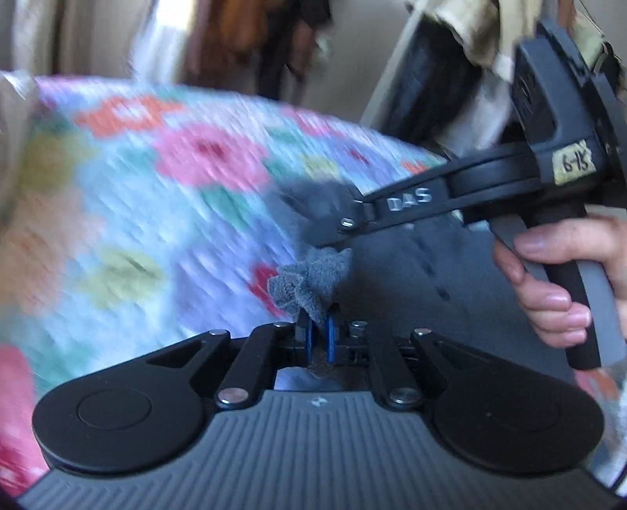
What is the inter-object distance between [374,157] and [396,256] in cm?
28.6

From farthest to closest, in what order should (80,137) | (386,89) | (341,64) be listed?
(341,64) → (386,89) → (80,137)

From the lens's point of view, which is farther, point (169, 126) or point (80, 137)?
point (169, 126)

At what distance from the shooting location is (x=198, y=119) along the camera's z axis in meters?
0.383

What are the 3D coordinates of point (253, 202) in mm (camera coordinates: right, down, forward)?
(-65, -42, 290)

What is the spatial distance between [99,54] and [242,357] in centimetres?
131.9

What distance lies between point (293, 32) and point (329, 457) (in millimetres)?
872

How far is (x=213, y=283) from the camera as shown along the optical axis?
0.664 feet

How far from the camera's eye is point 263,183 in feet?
1.051

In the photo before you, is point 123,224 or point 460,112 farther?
point 460,112

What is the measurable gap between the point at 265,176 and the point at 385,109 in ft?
2.469

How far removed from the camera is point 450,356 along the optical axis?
0.265 feet

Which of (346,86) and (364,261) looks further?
(346,86)

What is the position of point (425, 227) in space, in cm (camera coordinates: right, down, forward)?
(14.2, -2.2, 36.8)

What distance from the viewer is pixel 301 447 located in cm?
4.6

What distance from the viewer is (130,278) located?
17.6cm

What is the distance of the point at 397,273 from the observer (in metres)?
0.285

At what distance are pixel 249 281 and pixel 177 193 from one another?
117 mm

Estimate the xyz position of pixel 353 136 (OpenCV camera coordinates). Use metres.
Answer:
(0.073, -0.221, 0.573)

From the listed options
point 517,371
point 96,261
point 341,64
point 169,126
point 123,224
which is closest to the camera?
point 517,371

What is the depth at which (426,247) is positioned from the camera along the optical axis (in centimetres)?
33.9

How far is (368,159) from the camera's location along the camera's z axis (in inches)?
19.99

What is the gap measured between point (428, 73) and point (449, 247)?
2.407ft
